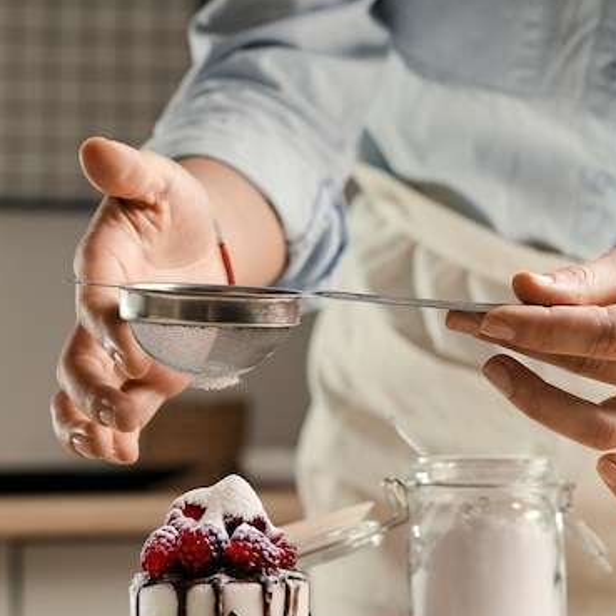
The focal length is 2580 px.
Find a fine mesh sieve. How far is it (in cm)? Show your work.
Location: (227, 323)
Opposite edges: (77, 282), (491, 306)
Apparent size = √((491 − 77)² + (306 − 282)²) = 415 px
Actual size ≈ 17.5 cm
Depth = focal length × actual size / apparent size = 2580 × 17.5 / 415 = 108.8 cm
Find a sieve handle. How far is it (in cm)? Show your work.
Location: (406, 301)
Opposite edges: (301, 292), (520, 302)
Apparent size = √((520 − 301)² + (302 − 292)²) = 219 px
Actual size ≈ 8.6 cm
Depth = focal length × actual size / apparent size = 2580 × 8.6 / 219 = 101.3 cm
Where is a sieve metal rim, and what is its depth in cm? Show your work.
Location: (209, 304)
Opposite edges: (119, 301), (299, 309)
Apparent size = √((299 − 119)² + (309 − 301)²) = 180 px
Actual size ≈ 7.5 cm
Depth = focal length × actual size / apparent size = 2580 × 7.5 / 180 = 107.5 cm
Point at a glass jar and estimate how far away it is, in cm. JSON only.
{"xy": [489, 556], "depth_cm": 118.0}
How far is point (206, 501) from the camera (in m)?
1.089
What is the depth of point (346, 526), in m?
1.172
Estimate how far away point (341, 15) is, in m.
1.517
